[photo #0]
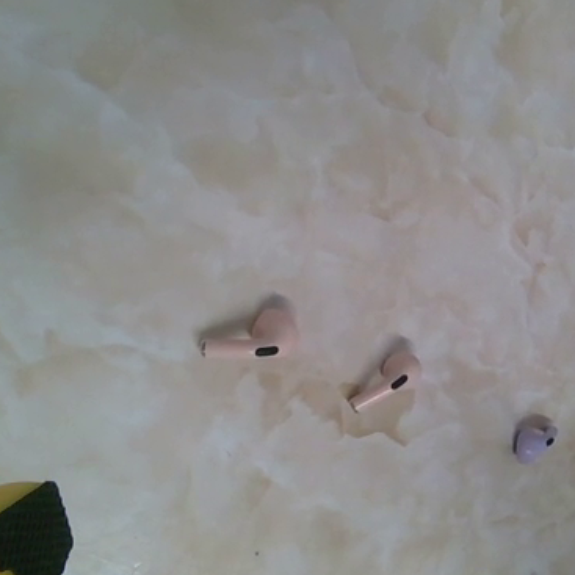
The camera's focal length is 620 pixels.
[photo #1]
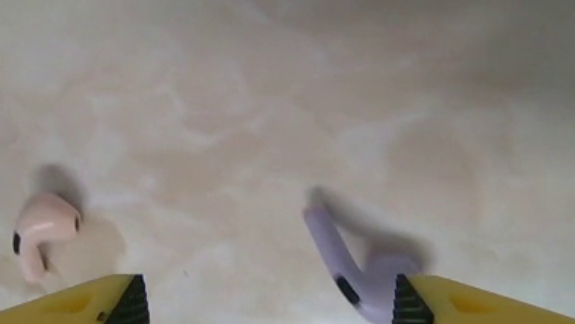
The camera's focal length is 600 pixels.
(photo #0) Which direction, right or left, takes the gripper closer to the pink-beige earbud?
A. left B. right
B

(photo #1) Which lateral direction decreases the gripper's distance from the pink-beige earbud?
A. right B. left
B

